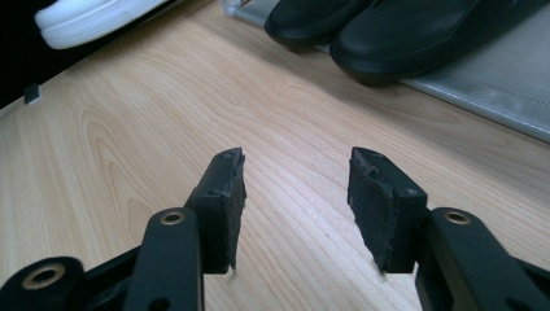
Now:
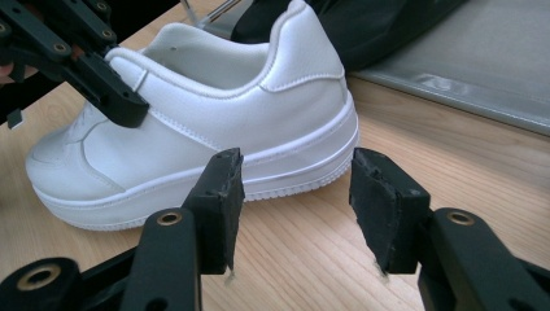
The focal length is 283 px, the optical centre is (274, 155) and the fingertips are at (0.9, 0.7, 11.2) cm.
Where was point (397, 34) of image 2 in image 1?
[463, 38]
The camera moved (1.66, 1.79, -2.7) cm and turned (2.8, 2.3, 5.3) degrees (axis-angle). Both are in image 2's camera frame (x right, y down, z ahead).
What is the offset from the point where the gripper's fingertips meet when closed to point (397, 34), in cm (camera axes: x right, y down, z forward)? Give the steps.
In image 1: (463, 38)
Lens distortion: small
With the camera's turn undone = (463, 38) rotated by (-2.8, -2.3, -5.3) degrees = (433, 41)
Disparity in x = 433 - 397 = 36 px
Pixels from centre = 433 - 274 = 159 px
Depth = (focal length * move right - pixels from centre * move ahead) / disparity = (283 * 1.66 - 159 * (-2.7)) / 36 = (469.78 - (-429.3)) / 36 = 899.08 / 36 = 25.0 cm
Right of the camera ≈ 11.0 cm
Down from the camera ≈ -10.8 cm
Offset = (right, down, depth) - fingertips = (11.0, -10.8, 25.0) - (0.9, 0.7, 11.2) = (10.1, -11.5, 13.8) cm
Would closing now pinch that exact spot? no
